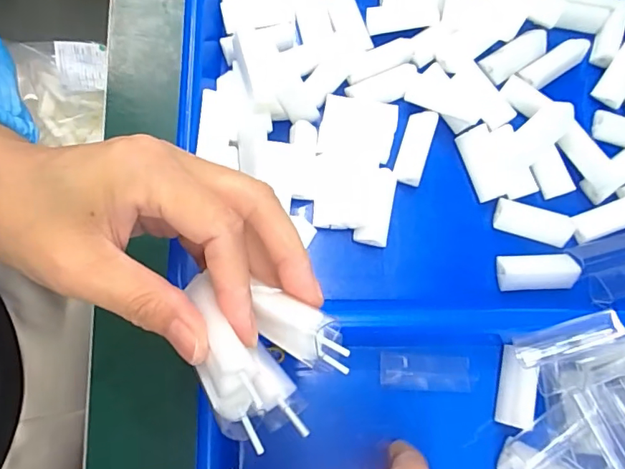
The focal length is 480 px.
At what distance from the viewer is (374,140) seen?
29.7 centimetres

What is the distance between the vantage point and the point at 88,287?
0.182 metres

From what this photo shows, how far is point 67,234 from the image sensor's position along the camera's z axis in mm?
180

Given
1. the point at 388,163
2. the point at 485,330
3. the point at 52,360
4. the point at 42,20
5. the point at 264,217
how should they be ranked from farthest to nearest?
1. the point at 42,20
2. the point at 52,360
3. the point at 388,163
4. the point at 485,330
5. the point at 264,217

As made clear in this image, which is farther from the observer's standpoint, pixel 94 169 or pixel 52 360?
pixel 52 360

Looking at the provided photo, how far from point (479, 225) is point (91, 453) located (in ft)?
0.875

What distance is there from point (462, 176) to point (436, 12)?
0.361 feet

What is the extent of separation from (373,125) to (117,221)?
0.173 meters

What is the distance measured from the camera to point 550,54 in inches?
12.74

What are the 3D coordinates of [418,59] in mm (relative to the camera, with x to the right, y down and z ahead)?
(69, -114, 314)

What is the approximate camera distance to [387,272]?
0.964 feet

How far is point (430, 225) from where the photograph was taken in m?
0.305

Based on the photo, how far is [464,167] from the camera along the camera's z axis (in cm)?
31.1

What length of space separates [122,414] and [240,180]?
0.167 meters

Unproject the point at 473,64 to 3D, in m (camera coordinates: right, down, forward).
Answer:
(0.106, -0.112, 0.316)

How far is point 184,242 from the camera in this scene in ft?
0.788

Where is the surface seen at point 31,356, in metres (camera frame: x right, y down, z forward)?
(-0.187, 0.081, 0.319)

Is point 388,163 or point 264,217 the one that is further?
point 388,163

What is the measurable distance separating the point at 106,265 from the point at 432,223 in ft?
0.649

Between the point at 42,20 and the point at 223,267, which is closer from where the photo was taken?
the point at 223,267

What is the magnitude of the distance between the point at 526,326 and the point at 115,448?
24.1 cm

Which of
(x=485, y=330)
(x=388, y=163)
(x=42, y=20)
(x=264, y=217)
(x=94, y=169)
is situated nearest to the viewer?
(x=94, y=169)

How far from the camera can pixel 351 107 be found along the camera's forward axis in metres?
0.300
